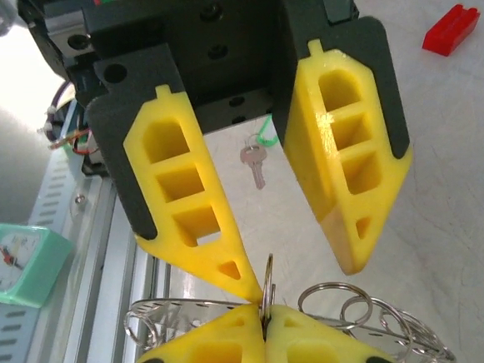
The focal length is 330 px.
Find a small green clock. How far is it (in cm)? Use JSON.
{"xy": [32, 254], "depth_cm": 26.1}
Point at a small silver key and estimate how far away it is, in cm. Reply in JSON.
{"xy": [252, 154], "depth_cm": 32.8}
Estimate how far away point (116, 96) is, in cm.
8.6
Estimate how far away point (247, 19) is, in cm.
9.6
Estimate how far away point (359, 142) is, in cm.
9.8
